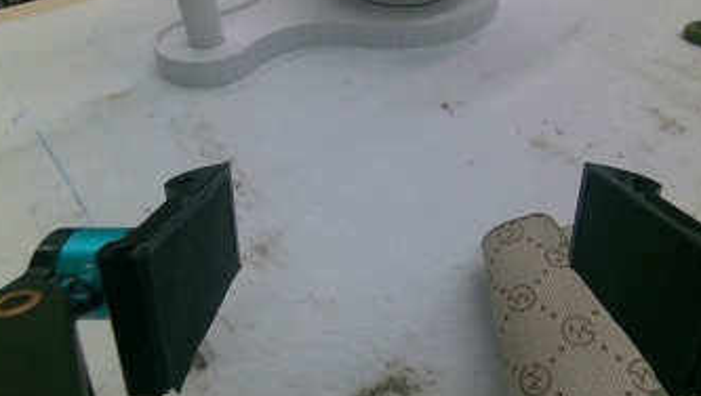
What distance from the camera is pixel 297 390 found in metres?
0.143

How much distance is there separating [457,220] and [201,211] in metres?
0.125

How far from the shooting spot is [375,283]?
16.9 centimetres

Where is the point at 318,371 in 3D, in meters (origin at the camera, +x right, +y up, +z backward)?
(-0.010, -0.055, -0.147)

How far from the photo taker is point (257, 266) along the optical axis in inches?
6.85

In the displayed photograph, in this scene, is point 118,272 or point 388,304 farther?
point 388,304

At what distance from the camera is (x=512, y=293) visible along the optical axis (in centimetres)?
14.1

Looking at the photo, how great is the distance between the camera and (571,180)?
20.6cm

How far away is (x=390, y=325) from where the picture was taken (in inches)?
6.21

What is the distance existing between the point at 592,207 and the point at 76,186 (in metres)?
0.202

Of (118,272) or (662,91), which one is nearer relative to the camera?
(118,272)

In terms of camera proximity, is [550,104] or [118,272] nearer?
[118,272]

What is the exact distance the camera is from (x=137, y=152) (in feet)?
0.712

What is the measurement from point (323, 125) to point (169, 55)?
0.099 meters

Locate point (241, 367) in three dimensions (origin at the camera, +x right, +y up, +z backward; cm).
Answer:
(-3.5, -5.4, -14.8)

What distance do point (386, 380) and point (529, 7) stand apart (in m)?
0.297

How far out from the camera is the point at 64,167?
210 millimetres
